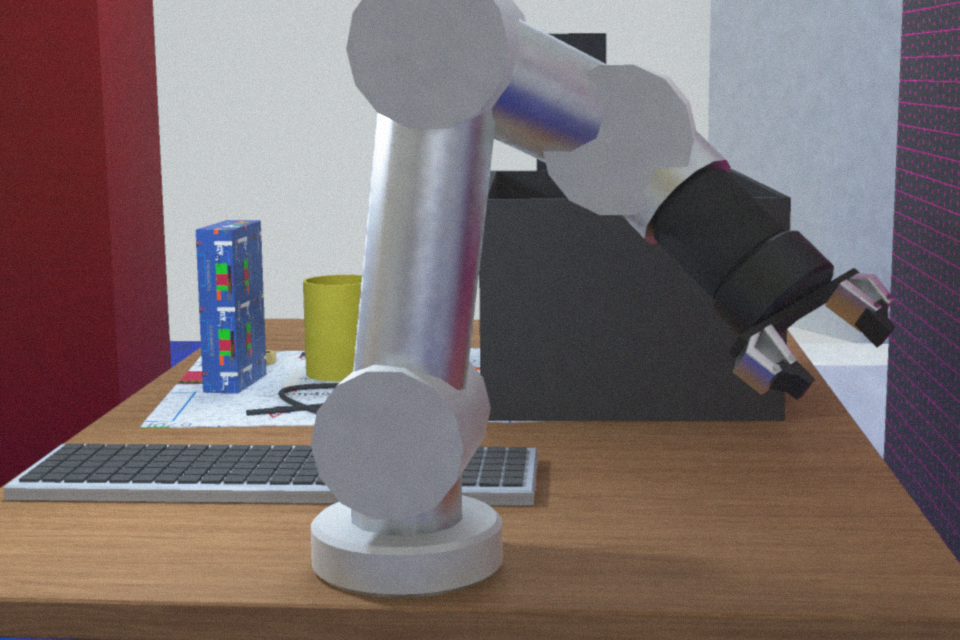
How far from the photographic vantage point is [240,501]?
3.707ft

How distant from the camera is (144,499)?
1135 mm

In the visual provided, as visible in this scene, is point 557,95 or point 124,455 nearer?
point 557,95

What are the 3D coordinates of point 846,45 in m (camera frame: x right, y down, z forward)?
(1.563, -1.170, 5.950)

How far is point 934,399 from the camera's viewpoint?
1668 millimetres

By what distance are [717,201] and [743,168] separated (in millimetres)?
5910

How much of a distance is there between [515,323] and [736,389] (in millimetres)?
227

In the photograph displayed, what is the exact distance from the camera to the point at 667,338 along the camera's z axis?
1366mm

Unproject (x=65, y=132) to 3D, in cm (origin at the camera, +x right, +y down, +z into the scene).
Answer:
(-92.2, -41.7, 310.4)

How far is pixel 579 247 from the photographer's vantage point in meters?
1.353

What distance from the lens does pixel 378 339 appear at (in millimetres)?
926

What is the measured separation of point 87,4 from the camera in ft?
10.007

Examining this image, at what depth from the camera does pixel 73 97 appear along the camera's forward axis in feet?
10.134

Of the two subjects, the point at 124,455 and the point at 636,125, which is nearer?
the point at 636,125

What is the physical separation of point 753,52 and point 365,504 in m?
5.948

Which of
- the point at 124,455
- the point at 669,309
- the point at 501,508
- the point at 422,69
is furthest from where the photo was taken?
the point at 669,309

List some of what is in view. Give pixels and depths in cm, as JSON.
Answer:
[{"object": "mug", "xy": [331, 325], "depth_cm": 156.1}]

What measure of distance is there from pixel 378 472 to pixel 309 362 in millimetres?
680
